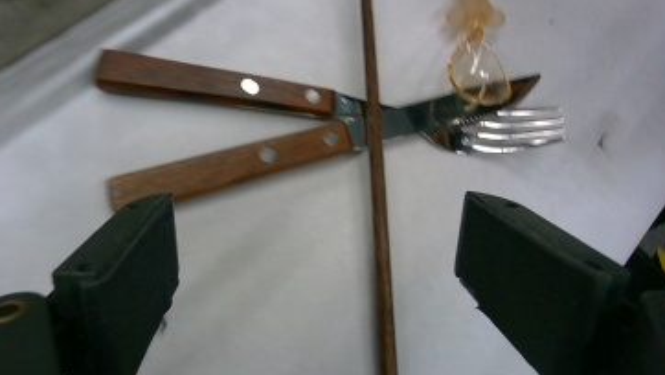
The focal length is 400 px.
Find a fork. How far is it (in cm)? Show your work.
Pixel: (506, 131)
Edges: (493, 115), (495, 152)
Span in pixels = √((495 - 493)² + (152 - 115)²) = 37 px
True span ≈ 1.8 cm
Distance from the camera = focal length · true span / span in pixels = 400 · 1.8 / 37 = 19.5 cm
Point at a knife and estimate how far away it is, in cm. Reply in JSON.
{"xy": [133, 74], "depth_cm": 15.8}
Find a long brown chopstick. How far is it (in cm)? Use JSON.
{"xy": [384, 304], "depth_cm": 16.2}
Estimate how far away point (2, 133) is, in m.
0.153
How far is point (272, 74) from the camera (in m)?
0.180
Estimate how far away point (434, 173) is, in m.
0.184
